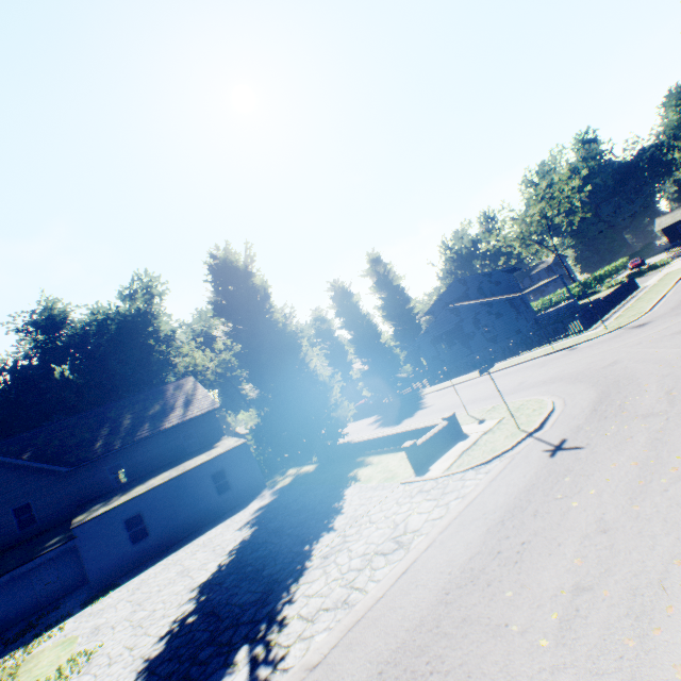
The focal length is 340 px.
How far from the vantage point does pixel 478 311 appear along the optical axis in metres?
34.6

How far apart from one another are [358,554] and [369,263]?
61.6 metres

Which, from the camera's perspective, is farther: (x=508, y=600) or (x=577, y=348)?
(x=577, y=348)

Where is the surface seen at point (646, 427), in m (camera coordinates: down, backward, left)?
(1.97, -7.75, -6.96)

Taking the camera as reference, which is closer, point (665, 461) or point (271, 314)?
point (665, 461)

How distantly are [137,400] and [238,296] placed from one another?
53.4ft

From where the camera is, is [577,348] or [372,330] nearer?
[577,348]

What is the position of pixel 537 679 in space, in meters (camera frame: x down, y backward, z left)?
(3.74, -3.75, -2.18)

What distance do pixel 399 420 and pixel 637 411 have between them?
16.2 m

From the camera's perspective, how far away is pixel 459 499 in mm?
8539

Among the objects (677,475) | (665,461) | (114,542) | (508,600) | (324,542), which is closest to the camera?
(508,600)

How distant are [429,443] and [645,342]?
33.6ft

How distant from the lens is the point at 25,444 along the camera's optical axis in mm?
24797

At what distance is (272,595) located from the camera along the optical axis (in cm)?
838

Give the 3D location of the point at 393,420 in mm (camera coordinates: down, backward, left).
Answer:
(5968, -25297, -3913)

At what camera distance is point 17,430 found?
32594mm

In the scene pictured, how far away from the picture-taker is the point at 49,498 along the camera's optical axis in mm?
21719

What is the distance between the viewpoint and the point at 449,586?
577cm

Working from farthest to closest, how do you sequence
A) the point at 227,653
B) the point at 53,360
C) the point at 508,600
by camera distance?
the point at 53,360, the point at 227,653, the point at 508,600

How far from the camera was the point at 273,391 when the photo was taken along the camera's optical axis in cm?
2019

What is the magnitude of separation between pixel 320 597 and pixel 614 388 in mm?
10568

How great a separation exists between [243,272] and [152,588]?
54.8ft

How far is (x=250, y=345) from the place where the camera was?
21797 millimetres
